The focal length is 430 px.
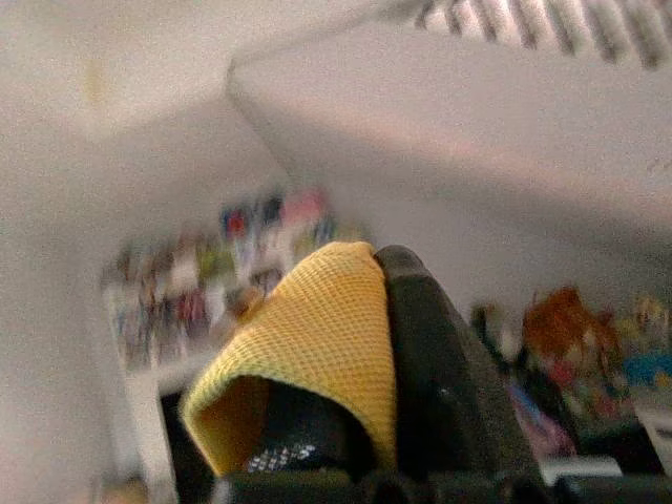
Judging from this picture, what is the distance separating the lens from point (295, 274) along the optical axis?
3.07 inches

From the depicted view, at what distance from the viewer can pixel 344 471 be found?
6.2 cm

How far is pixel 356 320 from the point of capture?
0.064m

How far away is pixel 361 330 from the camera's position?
0.064 meters

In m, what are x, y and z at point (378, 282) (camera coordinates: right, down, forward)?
(0.007, 0.006, 0.073)

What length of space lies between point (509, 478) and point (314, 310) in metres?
0.036

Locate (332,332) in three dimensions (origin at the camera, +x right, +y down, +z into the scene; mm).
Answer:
(-1, 12, 63)

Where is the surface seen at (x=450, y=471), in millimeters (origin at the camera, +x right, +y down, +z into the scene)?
(18, 36, 68)

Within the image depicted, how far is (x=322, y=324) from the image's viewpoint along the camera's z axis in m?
0.064

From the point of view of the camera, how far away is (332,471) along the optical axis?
0.061m

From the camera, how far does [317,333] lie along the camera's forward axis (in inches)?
2.49

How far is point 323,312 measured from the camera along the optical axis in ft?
0.211

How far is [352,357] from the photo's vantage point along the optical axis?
0.212ft
